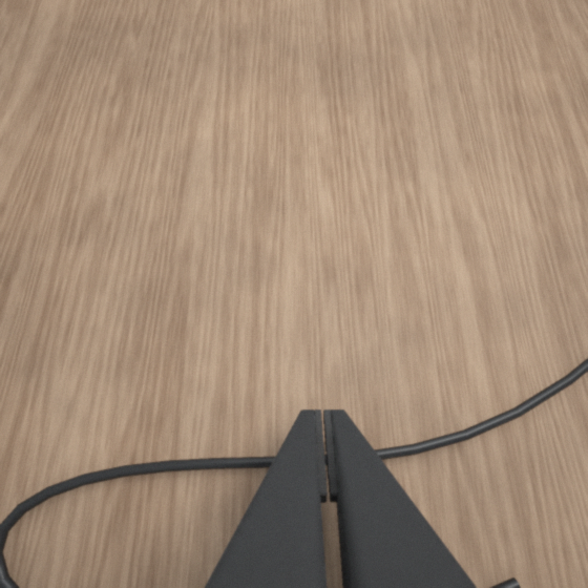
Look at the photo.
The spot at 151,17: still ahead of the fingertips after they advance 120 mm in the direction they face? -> Yes
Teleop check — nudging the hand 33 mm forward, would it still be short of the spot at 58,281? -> Yes
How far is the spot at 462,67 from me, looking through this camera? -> Around 240 mm.
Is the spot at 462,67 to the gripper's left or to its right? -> Right, that's it.
